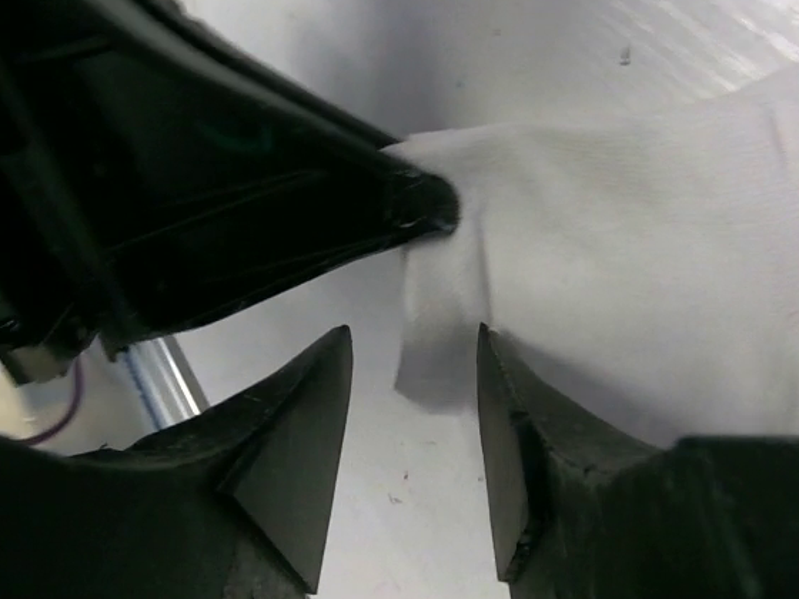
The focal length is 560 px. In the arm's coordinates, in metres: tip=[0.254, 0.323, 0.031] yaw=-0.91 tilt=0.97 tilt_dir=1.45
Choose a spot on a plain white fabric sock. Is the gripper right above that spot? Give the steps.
Plain white fabric sock: pixel (675, 261)
Spot straight below the gripper: (462, 325)
Gap right in the image ≈ 0.057 m
Gap up in the image ≈ 0.028 m
Image right, in the arm's axes = (cos(yaw), sin(yaw)) = (cos(-0.91), sin(-0.91)) = (0.614, -0.790)
Image up, in the arm's axes = (-sin(yaw), cos(yaw)) = (0.790, 0.614)
Move = gap right * image right + gap up * image up = 0.057 * (0.614, -0.790) + 0.028 * (0.790, 0.614) = (0.057, -0.028) m
Target = tip + move = (0.254, 0.323) + (0.057, -0.028) = (0.311, 0.295) m
Distance to move = sqrt(0.057^2 + (-0.028)^2) = 0.064 m
Lined up (within 0.02 m)? 0.064 >= 0.02, so no
